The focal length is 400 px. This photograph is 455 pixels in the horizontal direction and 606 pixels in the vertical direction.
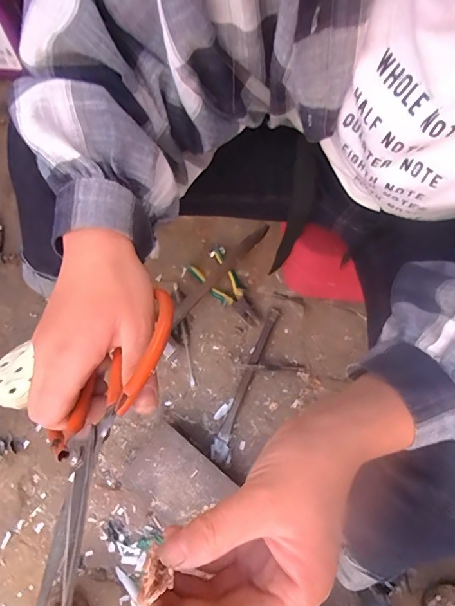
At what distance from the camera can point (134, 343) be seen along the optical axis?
9.78 inches

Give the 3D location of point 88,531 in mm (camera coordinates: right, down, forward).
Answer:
(-237, 390, 677)

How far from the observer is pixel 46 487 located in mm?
700

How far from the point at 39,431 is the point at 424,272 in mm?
702

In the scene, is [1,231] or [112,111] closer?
[112,111]

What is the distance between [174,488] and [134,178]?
1.755ft

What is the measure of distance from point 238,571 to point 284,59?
32.2 cm

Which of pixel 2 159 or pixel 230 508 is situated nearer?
pixel 230 508

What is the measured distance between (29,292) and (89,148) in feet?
1.941

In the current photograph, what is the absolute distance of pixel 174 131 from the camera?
1.160ft

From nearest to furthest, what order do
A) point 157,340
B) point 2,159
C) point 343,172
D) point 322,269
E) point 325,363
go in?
1. point 157,340
2. point 343,172
3. point 322,269
4. point 325,363
5. point 2,159

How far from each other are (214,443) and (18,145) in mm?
560

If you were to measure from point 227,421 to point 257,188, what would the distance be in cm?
44.4

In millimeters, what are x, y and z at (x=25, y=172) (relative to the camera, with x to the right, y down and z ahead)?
(-245, -159, 487)

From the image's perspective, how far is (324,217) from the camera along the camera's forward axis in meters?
0.551

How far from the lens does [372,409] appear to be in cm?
24.4

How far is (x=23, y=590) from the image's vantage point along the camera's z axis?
640 mm

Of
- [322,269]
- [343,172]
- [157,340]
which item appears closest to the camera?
[157,340]

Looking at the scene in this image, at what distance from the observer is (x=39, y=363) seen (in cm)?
25.6

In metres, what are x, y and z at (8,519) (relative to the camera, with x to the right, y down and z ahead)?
(-0.371, 0.367, 0.674)

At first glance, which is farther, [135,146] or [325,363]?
[325,363]

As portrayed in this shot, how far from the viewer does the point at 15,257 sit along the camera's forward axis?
0.805 m

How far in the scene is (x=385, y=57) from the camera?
0.798ft
